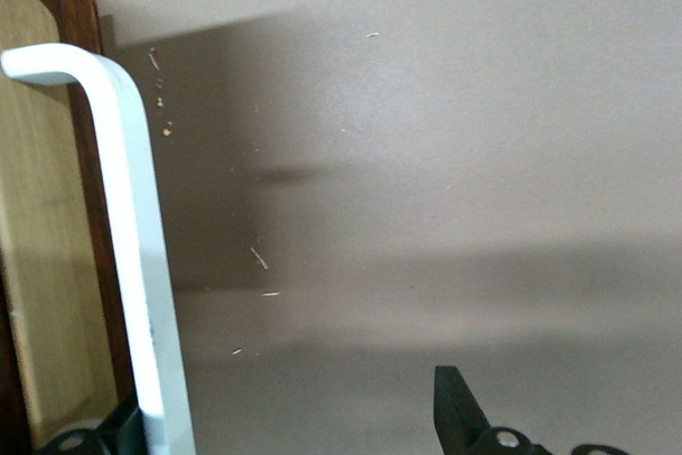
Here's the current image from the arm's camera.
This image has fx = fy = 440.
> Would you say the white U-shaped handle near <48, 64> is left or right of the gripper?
Left
